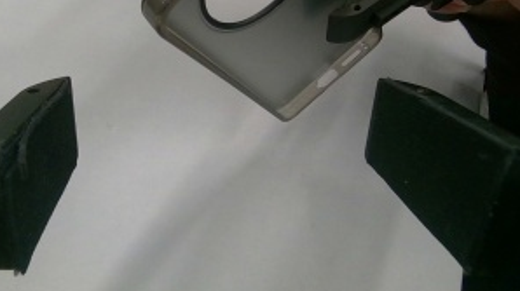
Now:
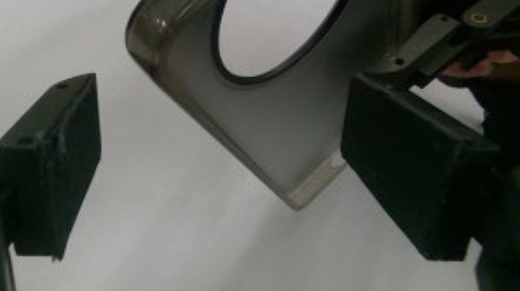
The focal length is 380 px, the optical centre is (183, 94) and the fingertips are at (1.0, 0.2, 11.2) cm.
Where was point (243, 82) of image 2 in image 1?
[230, 27]
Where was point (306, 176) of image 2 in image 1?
[295, 95]
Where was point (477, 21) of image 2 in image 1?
out of view
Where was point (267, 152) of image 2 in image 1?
[258, 78]
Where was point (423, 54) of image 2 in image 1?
[377, 2]
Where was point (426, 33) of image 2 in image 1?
out of view
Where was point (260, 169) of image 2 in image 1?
[252, 94]
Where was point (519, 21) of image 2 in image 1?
out of view
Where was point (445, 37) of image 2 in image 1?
out of view
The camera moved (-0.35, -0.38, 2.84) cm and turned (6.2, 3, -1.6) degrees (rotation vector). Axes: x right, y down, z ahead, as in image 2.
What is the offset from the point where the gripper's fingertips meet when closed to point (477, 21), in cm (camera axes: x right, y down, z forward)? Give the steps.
In image 1: out of view, so can't triangulate
Depth ≈ 13.7 cm
Right of the camera = (x - centre x) · depth / focal length = (477 - 183) · 13.7 / 380 = 10.6 cm
Down from the camera = (y - centre y) · depth / focal length = (21 - 94) · 13.7 / 380 = -2.6 cm
Offset = (right, down, depth) - fingertips = (10.6, -2.6, 13.7) - (1.0, 0.2, 11.2) = (9.6, -2.8, 2.5) cm
Between the fingers? no
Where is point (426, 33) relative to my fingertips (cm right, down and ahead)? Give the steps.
In image 1: out of view, so can't triangulate
Depth ≈ 13.7 cm
Right of the camera = (x - centre x) · depth / focal length = (426 - 183) · 13.7 / 380 = 8.8 cm
Down from the camera = (y - centre y) · depth / focal length = (33 - 94) · 13.7 / 380 = -2.2 cm
Offset = (right, down, depth) - fingertips = (8.8, -2.2, 13.7) - (1.0, 0.2, 11.2) = (7.8, -2.4, 2.5) cm
Between the fingers? no
